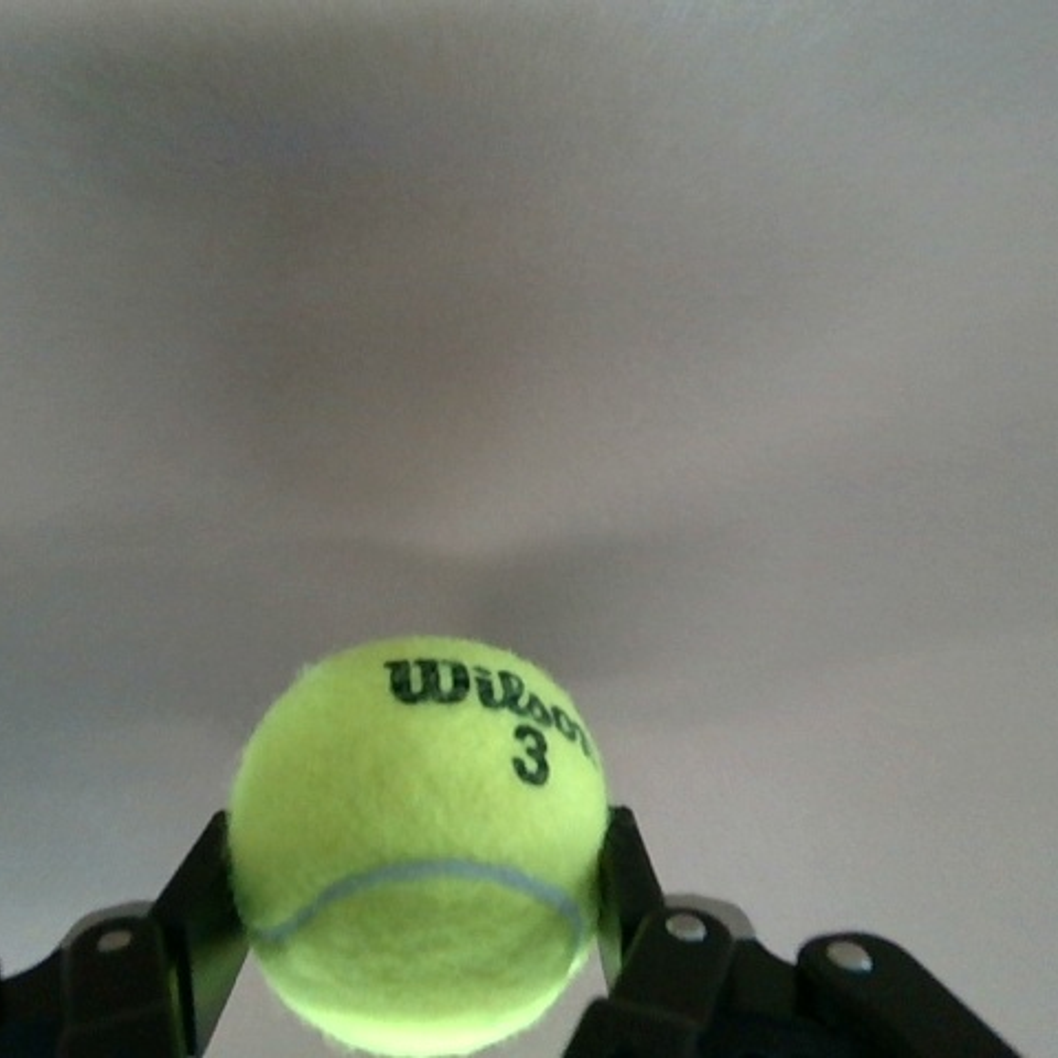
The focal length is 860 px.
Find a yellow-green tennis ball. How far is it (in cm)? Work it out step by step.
Pixel: (417, 805)
Edges: (230, 846), (600, 846)
Apparent size = 600 - 230 = 370 px
Physical size ≈ 5.7 cm
Distance = focal length × physical size / apparent size = 860 × 5.7 / 370 = 13.2 cm
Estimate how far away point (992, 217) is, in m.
0.16
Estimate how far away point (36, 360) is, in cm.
17.1
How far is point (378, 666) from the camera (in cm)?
13.5
